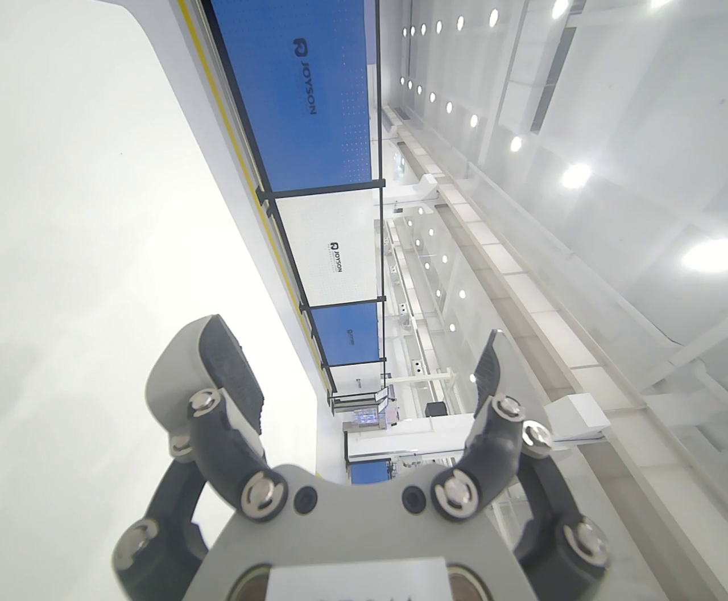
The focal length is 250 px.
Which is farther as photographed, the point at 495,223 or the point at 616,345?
the point at 495,223

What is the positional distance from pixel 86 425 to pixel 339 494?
235 mm

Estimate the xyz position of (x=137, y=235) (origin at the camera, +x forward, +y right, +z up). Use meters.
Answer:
(0.237, -0.205, 0.065)

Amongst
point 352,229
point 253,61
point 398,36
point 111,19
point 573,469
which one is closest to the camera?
point 111,19

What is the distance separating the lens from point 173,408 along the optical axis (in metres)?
0.082

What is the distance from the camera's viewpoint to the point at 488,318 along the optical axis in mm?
4459

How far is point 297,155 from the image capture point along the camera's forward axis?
1.631 metres

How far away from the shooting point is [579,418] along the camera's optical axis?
2596 mm

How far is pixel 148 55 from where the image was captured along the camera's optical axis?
10.46 inches

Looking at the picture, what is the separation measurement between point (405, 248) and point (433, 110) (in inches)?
131.21

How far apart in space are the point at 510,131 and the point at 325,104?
4012 millimetres

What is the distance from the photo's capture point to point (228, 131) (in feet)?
4.922

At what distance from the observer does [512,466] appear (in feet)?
0.225

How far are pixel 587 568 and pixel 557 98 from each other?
488.6 cm

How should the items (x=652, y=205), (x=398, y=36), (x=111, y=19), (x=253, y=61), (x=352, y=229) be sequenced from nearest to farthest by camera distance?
1. (x=111, y=19)
2. (x=253, y=61)
3. (x=352, y=229)
4. (x=652, y=205)
5. (x=398, y=36)

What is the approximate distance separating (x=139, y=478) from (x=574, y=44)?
197.92 inches

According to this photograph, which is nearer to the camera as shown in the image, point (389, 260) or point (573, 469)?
point (573, 469)

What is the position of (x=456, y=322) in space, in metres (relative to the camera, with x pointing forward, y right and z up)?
(5.251, 2.101, -0.365)

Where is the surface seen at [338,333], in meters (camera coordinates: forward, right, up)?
(2.596, -0.178, -0.294)

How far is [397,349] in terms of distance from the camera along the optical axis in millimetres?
5141

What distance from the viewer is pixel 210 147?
1342mm

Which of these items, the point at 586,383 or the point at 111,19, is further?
the point at 586,383

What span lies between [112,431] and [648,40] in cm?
442.4
